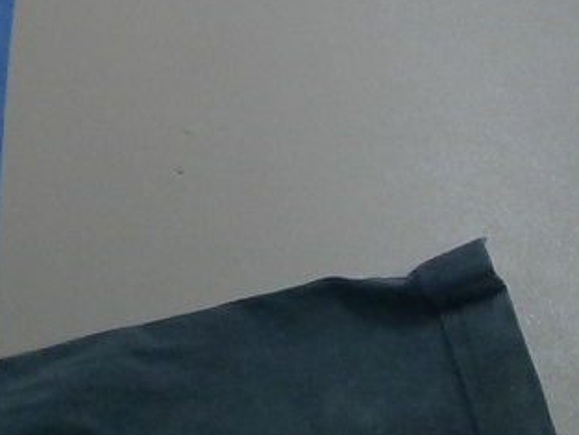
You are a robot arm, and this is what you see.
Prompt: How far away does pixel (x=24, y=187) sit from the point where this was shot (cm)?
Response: 34.1 cm

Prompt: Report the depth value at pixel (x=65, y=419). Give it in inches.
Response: 10.5 in

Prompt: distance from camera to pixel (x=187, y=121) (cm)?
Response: 35.2 cm

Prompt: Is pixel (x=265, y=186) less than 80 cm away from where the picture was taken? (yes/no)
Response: yes

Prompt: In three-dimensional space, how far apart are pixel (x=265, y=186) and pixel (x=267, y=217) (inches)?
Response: 0.6 in

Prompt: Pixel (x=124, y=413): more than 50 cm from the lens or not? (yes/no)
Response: no

